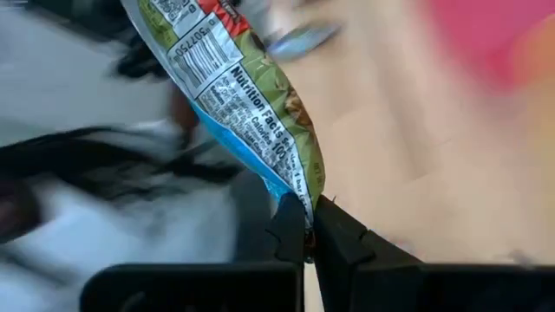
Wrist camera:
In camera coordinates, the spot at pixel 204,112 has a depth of 10.5 centimetres.
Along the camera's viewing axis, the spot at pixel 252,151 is 10.2 centimetres out.
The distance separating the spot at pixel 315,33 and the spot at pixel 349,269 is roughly 36.1 centimetres.
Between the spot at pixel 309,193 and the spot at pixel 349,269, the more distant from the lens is the spot at pixel 309,193.
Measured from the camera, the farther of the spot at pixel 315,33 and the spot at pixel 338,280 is the spot at pixel 315,33.
